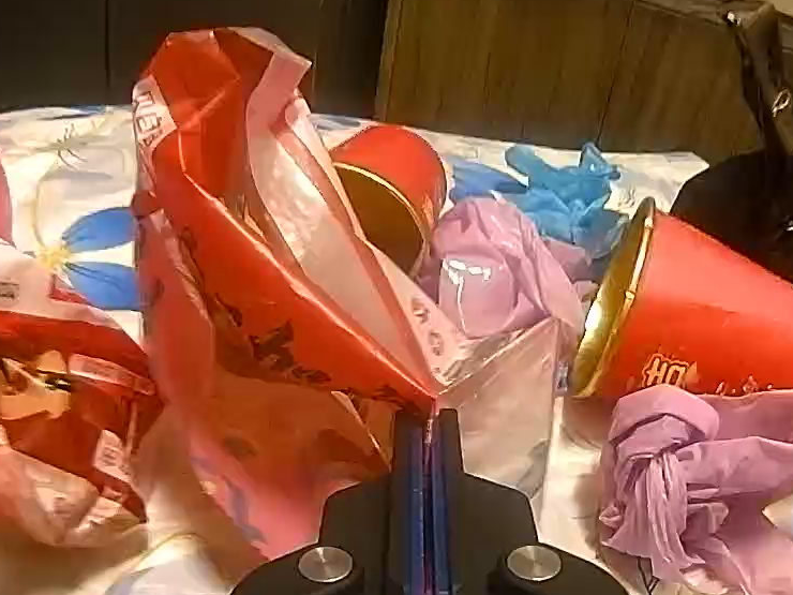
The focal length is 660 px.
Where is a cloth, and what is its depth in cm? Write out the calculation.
Position in the image: (498, 276)
Opposite edges: (431, 262), (572, 277)
Apparent size = sqrt((572 - 431)**2 + (277 - 262)**2) = 142 px
Actual size ~ 4.7 cm
Distance from the camera = focal length * actual size / apparent size = 660 * 4.7 / 142 = 21.8 cm
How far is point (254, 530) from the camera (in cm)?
13.7
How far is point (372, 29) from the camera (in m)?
0.89
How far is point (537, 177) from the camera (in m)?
0.35
